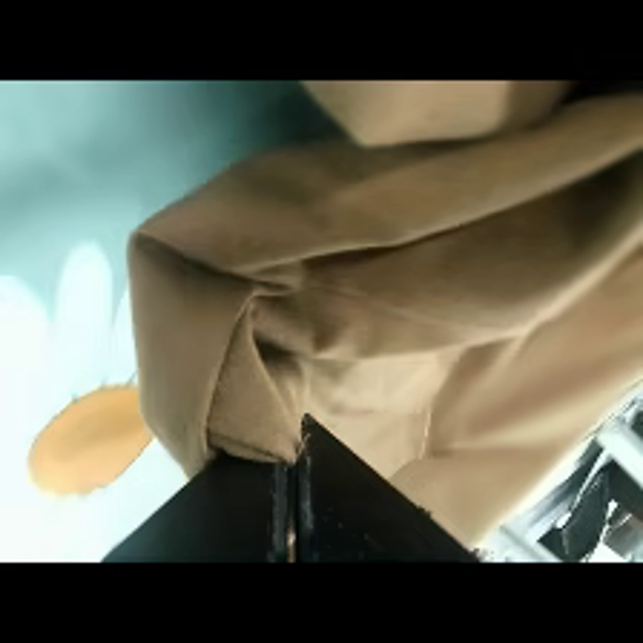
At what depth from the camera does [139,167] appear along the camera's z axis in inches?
6.17

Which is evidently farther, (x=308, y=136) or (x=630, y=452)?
(x=630, y=452)

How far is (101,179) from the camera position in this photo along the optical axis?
0.499 feet

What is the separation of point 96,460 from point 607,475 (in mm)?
518

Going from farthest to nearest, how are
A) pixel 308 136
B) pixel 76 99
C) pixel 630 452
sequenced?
pixel 630 452, pixel 308 136, pixel 76 99

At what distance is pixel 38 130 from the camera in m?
0.137

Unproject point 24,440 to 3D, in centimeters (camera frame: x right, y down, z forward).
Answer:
(-7.1, 2.8, 17.7)

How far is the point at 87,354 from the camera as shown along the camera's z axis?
0.176m

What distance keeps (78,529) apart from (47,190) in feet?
0.366

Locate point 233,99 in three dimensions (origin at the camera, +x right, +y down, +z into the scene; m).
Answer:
(-0.016, -0.056, 0.164)

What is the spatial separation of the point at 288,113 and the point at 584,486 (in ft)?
1.712

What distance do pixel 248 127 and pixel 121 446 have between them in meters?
0.098

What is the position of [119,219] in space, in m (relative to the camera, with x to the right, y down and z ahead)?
(-0.042, -0.026, 0.161)

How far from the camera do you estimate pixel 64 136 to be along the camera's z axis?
0.463ft

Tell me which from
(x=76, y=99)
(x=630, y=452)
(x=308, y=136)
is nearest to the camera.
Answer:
(x=76, y=99)

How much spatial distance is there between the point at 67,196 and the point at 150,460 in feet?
0.316

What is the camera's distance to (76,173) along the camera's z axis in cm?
14.7

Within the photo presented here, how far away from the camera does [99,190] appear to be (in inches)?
6.03

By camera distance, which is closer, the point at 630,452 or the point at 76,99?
the point at 76,99

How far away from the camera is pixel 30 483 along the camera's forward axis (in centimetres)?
18.7

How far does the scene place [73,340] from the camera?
0.171 metres

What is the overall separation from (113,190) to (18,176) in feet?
0.072
